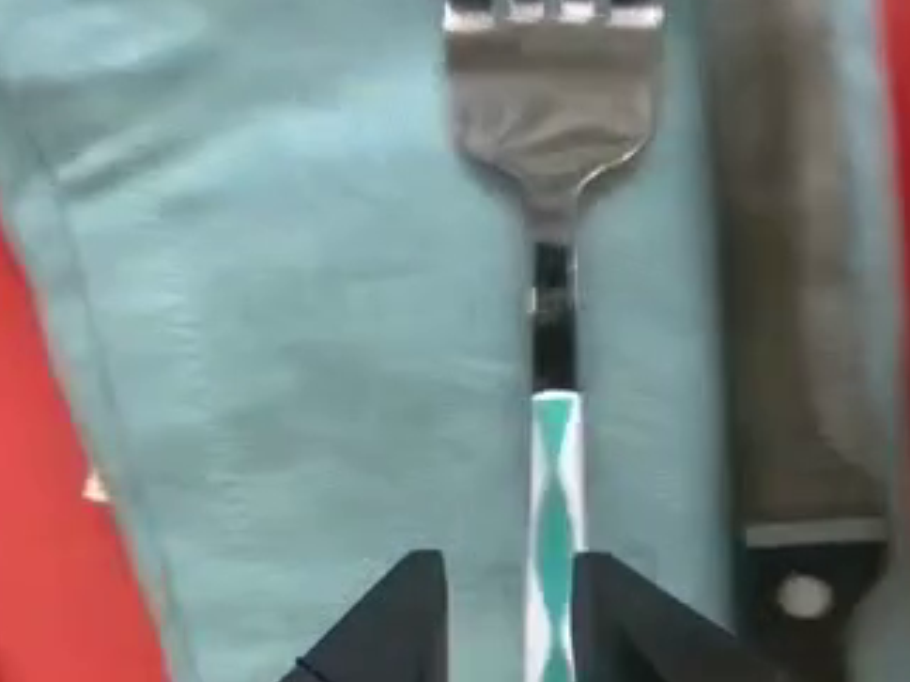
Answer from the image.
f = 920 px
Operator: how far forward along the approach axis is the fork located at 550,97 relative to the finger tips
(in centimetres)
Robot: The fork located at 550,97 is 4.0 centimetres ahead.
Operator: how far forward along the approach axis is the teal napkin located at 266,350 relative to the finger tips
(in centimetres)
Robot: The teal napkin located at 266,350 is 3.8 centimetres ahead.
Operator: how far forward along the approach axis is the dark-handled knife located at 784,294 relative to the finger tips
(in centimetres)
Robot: The dark-handled knife located at 784,294 is 2.9 centimetres ahead.
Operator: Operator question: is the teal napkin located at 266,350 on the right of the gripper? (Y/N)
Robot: N
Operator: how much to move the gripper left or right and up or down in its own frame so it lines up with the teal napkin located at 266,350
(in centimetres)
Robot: You'd move 3.6 centimetres left and 2.1 centimetres up.
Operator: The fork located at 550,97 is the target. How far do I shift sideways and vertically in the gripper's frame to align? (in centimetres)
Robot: The gripper should go 0.6 centimetres right and 5.7 centimetres up.
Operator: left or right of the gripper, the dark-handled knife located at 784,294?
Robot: Looks like right.
